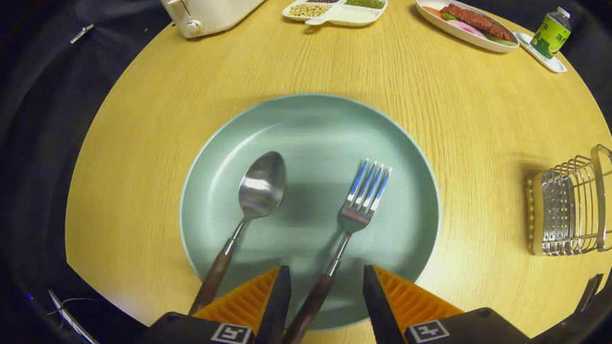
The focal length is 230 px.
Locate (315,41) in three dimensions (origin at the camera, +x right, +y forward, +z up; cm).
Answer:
(0.8, 26.4, 20.3)

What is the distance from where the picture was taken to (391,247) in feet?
0.509

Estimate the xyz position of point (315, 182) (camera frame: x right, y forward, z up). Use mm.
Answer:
(8, 185, -10)

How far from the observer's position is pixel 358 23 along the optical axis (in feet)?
0.841

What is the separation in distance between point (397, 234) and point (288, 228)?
0.085 meters

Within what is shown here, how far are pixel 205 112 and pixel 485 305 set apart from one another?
37.2 cm

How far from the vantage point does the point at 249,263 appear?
0.167 meters

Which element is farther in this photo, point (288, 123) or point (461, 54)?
point (461, 54)

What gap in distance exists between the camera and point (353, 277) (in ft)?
0.496

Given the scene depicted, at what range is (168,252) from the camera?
18.7 centimetres

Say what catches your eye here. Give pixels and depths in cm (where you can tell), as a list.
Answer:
- pale green plate (308,124): 20.2 cm
- green bottle (551,33)
- steel fork (357,208): 17.1 cm
- steel spoon (256,197): 18.3 cm
- wire cutlery holder (573,205)

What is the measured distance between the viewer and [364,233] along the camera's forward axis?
0.539 ft

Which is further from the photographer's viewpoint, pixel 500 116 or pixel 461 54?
pixel 461 54

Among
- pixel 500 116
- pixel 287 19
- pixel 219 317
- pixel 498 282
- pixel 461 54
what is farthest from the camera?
pixel 287 19

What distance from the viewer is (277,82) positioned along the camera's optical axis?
0.241 meters

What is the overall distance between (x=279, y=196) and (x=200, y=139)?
12.1 centimetres

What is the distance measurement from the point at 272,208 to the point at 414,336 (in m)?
0.146

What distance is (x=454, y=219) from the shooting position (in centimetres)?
16.0
